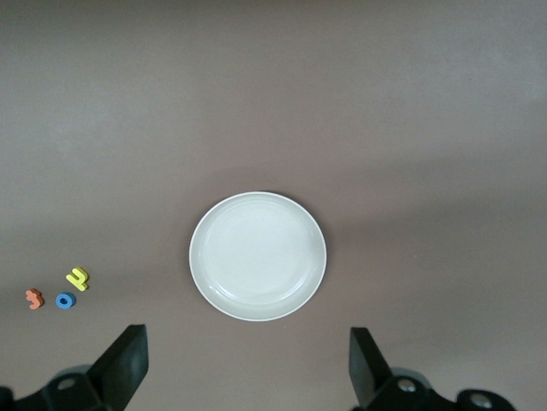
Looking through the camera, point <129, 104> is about 47.4 cm away.
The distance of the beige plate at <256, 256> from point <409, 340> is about 28.8 cm.
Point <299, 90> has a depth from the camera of 47.5 cm.
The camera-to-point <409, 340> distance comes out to 55.5 cm.
